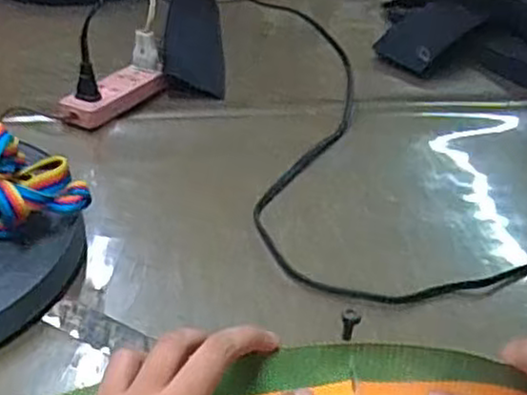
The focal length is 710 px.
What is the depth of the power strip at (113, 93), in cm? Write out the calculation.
Edge pixels: (65, 120), (161, 72)
Real span ≈ 11.4 cm
Span in the image = √((161 − 65)² + (120 − 72)²) = 107 px
Depth = focal length × real span / span in the image = 710 × 11.4 / 107 = 75.6 cm
